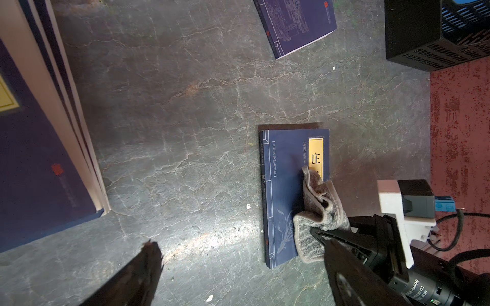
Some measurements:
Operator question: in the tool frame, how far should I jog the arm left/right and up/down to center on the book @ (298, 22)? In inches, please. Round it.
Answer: The sideways and vertical offset from the gripper's axis to the book @ (298, 22) is 3 in right and 5 in up.
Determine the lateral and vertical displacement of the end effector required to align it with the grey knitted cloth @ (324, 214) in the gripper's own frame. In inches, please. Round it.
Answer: Move the gripper 4 in right and 3 in down.
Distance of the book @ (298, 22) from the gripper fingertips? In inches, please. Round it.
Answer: Roughly 12 in.
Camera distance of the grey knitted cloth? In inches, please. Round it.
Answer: It's 9 in away.
